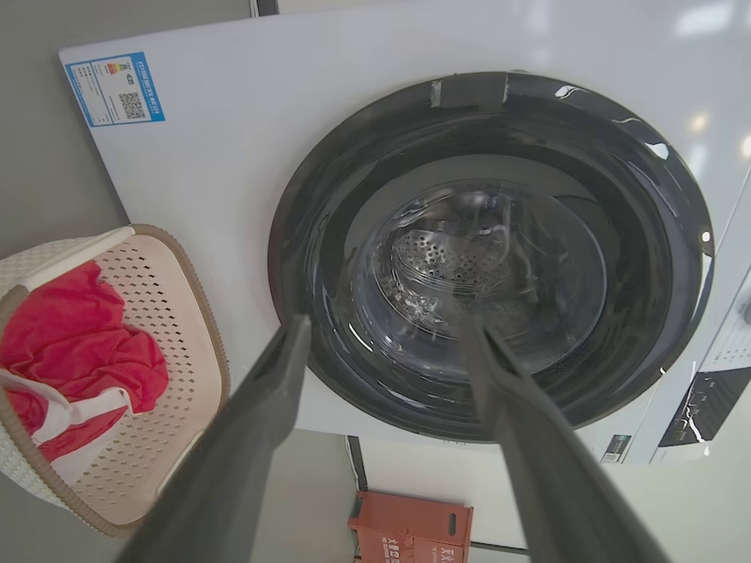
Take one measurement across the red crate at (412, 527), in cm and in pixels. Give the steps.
Physical size ≈ 44.5 cm
Endpoints: (350, 527), (470, 527)
Size in pixels = 470 − 350 = 120 px
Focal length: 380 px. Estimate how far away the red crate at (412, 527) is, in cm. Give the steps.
Distance from the camera = focal length × physical size ÷ size in pixels = 380 × 44.5 ÷ 120 = 140.9 cm
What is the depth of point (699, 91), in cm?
30.3
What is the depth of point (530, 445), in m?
0.069
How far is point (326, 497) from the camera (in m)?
1.233
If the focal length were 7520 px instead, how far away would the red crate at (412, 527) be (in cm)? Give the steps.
Distance from the camera = focal length × physical size ÷ size in pixels = 7520 × 44.5 ÷ 120 = 2788.7 cm
